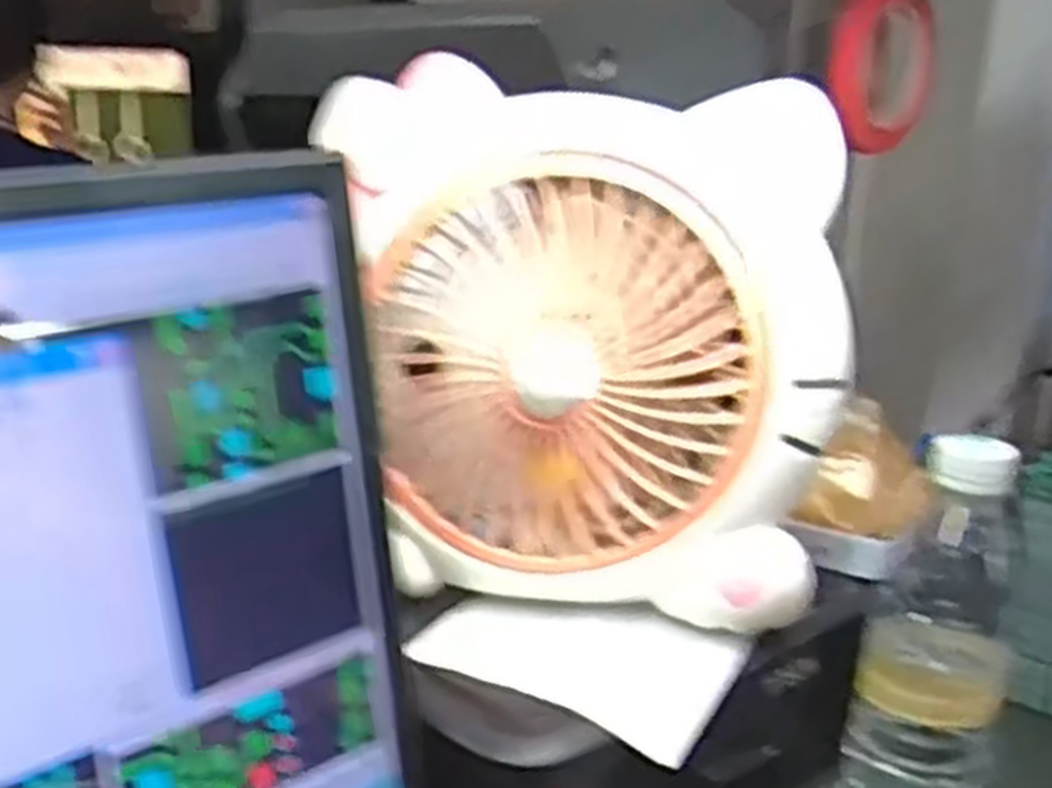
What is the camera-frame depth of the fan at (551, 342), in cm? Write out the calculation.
Edges: (573, 90), (573, 605)
Actual span across the line of sight ~ 24.7 cm
Span in pixels = 605 - 90 = 515 px
Focal length ~ 1170 px
Distance = focal length * actual span / span in pixels = 1170 * 24.7 / 515 = 56.1 cm
